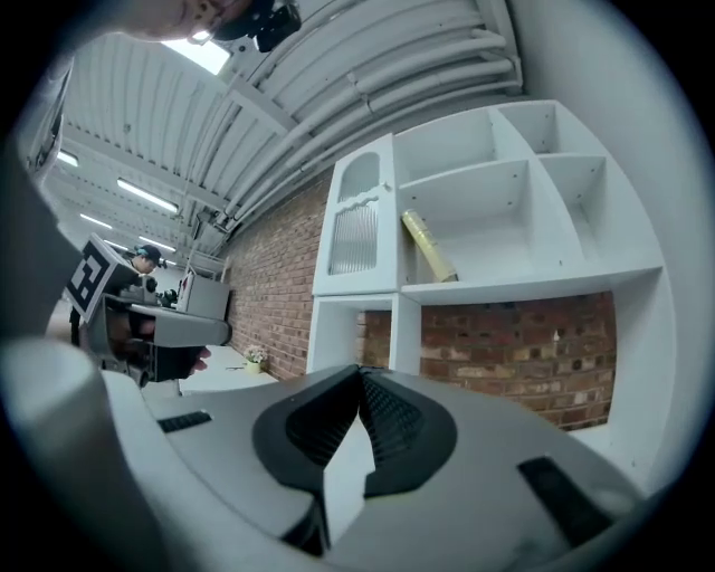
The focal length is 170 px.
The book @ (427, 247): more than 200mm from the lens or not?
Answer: yes
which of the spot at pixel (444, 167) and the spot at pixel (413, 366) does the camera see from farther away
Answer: spot at pixel (444, 167)
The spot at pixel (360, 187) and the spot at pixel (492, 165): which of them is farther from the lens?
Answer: spot at pixel (360, 187)
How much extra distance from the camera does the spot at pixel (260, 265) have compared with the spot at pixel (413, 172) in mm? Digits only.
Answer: 949
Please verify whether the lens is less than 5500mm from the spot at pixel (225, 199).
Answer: yes
